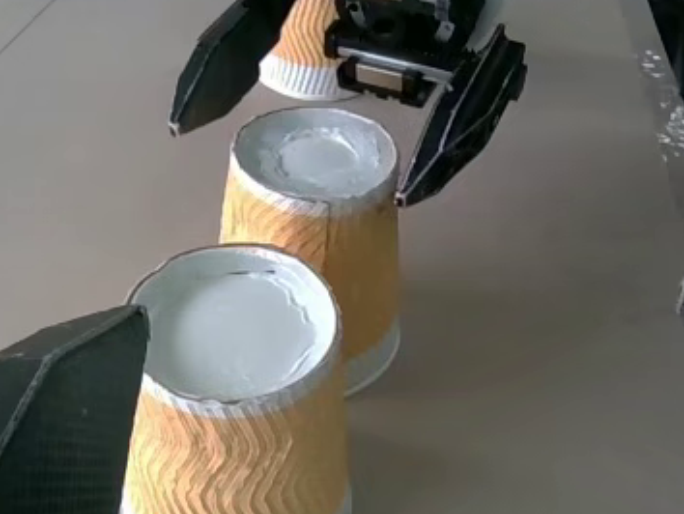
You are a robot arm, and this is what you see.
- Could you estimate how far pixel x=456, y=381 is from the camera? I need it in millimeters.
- 282 mm
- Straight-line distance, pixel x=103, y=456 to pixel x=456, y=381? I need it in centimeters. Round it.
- 21 cm
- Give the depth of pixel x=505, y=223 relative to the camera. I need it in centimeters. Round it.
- 35 cm
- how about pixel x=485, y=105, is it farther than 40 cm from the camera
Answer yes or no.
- no
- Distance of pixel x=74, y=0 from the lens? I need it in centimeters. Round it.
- 49 cm
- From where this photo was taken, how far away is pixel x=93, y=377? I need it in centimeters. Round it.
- 8 cm
